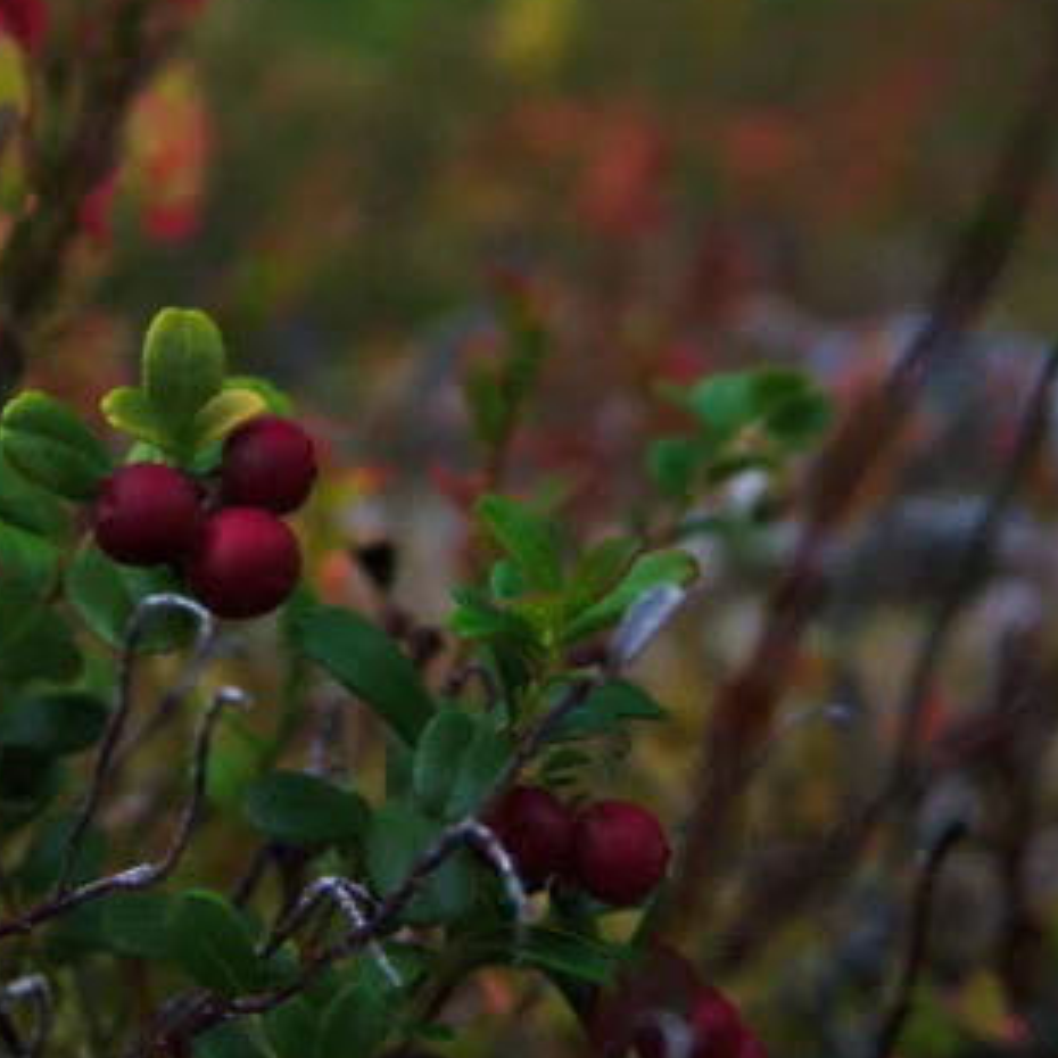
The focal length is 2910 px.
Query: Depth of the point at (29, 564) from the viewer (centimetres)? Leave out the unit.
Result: 25.2
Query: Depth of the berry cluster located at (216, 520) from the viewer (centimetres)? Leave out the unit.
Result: 22.0
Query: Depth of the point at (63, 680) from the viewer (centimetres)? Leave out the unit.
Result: 25.1
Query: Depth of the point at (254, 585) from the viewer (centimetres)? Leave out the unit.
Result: 21.7
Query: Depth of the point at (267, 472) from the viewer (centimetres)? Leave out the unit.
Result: 22.2
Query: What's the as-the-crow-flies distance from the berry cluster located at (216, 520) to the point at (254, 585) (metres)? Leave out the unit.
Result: 0.007
